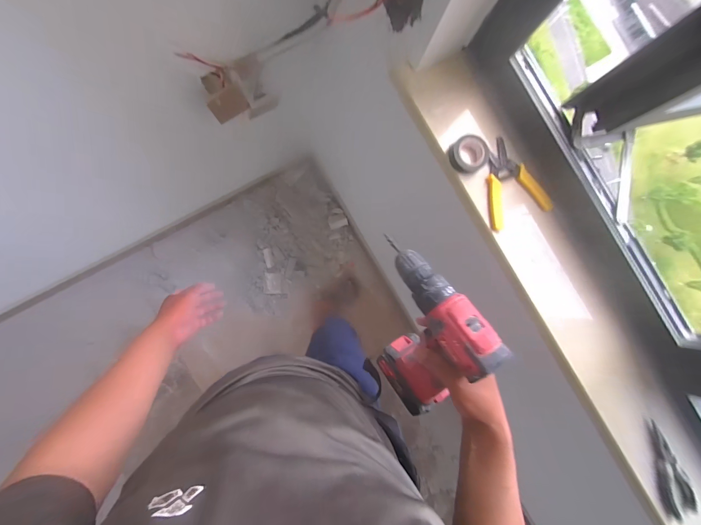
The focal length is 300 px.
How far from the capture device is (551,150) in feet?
1.54

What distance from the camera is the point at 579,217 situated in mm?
475

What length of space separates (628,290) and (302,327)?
109.5cm

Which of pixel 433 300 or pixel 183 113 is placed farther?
pixel 183 113

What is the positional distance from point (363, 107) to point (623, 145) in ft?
2.98

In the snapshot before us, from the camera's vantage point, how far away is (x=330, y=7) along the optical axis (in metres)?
0.59

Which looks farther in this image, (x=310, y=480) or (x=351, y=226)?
(x=351, y=226)

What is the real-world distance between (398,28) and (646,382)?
2.313ft

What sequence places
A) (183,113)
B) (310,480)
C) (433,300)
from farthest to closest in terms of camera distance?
(183,113), (433,300), (310,480)

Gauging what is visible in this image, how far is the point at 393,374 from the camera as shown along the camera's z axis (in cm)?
48.7

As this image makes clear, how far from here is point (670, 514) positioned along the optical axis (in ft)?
1.59

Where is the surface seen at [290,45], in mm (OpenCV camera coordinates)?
(-139, -505, 693)

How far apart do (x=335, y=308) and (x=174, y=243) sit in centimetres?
73.7

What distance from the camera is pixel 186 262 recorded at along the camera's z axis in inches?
49.61

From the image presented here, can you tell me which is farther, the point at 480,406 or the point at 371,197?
the point at 371,197

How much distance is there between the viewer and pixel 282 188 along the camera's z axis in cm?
133.0

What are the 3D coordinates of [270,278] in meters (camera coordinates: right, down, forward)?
(-0.351, 0.070, 1.305)

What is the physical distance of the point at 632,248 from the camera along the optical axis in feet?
1.59

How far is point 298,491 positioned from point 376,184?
117.3 centimetres

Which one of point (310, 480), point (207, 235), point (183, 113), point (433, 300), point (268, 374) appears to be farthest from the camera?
point (207, 235)

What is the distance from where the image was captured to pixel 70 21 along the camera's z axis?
73.5cm

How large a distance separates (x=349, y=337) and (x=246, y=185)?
0.84 meters

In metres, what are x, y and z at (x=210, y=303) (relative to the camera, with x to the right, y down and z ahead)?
(-0.286, 0.083, 0.611)
